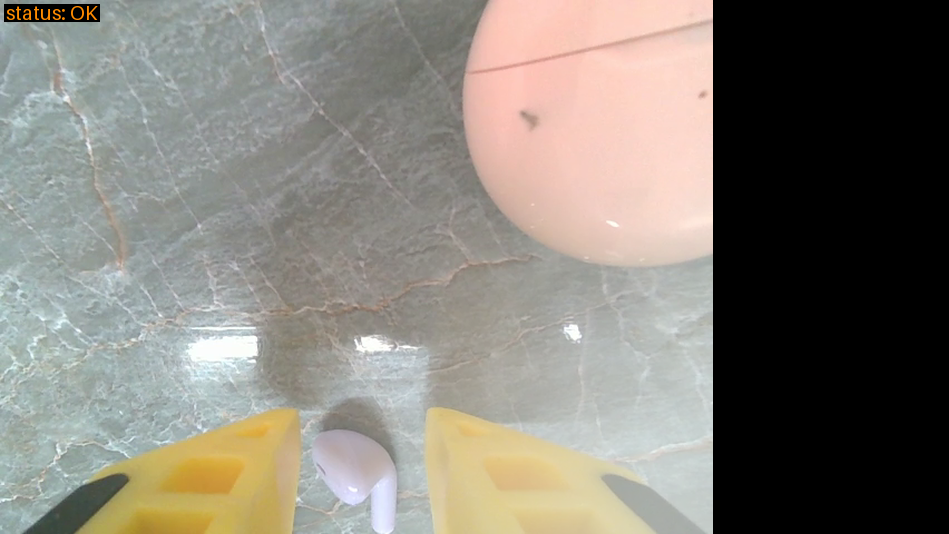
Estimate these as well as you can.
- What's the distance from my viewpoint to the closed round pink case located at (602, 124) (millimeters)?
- approx. 51 millimeters
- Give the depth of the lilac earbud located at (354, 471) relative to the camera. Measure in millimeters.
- approx. 95 millimeters
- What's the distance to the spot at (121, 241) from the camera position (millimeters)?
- approx. 88 millimeters
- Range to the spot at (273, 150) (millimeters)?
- approx. 77 millimeters
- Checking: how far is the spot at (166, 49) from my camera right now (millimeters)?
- approx. 72 millimeters
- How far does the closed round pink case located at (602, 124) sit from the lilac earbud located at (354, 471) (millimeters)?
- approx. 82 millimeters
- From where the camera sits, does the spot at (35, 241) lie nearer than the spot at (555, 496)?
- no
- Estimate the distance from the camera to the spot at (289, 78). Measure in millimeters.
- approx. 72 millimeters
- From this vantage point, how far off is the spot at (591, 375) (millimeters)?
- approx. 89 millimeters
